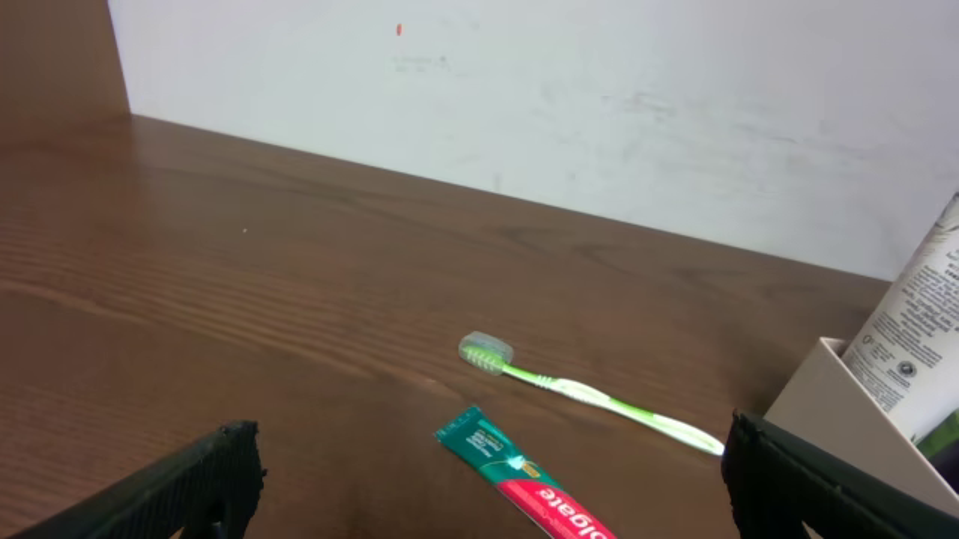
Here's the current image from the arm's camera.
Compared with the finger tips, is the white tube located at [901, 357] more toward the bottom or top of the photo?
top

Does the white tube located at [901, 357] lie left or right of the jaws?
right

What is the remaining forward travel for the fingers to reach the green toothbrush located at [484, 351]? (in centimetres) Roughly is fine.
22

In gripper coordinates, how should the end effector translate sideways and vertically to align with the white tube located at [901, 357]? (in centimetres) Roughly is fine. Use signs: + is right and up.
[21, -7]

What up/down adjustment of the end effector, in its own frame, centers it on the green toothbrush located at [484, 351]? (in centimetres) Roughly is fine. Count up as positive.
-14

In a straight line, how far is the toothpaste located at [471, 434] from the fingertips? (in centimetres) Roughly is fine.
21

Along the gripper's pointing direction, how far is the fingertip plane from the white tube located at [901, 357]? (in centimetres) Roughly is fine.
13

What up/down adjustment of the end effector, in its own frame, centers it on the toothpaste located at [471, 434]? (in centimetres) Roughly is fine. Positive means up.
-14

